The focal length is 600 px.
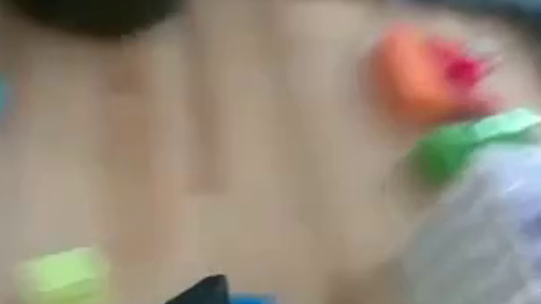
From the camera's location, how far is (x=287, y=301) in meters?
0.373

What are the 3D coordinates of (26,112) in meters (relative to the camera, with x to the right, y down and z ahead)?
(-0.156, -0.024, 0.417)

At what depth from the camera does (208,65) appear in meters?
0.503

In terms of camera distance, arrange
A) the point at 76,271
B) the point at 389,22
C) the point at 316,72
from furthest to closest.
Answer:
the point at 389,22 > the point at 316,72 > the point at 76,271

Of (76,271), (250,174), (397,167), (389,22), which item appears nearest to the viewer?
(76,271)

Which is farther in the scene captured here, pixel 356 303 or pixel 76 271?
pixel 356 303

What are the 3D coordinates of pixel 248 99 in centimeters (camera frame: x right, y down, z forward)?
(-1.6, -4.1, 49.0)

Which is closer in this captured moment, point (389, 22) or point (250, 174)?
point (250, 174)

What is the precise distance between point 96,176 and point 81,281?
0.325 ft

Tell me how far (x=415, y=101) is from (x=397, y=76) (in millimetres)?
29

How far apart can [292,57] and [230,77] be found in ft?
0.236

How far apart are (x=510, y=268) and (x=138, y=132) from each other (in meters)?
0.265

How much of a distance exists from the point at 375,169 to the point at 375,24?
0.208 meters

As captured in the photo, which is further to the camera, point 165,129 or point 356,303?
point 165,129

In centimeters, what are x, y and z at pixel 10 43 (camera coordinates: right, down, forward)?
(-17.9, -7.5, 45.5)

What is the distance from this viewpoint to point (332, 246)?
1.353ft

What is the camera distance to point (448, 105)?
0.528m

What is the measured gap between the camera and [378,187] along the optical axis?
464 mm

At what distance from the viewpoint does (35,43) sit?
1.519 feet

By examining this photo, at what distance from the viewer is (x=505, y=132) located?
50.3 cm

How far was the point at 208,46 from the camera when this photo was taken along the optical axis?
1.703 ft

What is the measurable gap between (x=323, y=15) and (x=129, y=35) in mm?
199

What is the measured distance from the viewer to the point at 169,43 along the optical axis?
0.507m
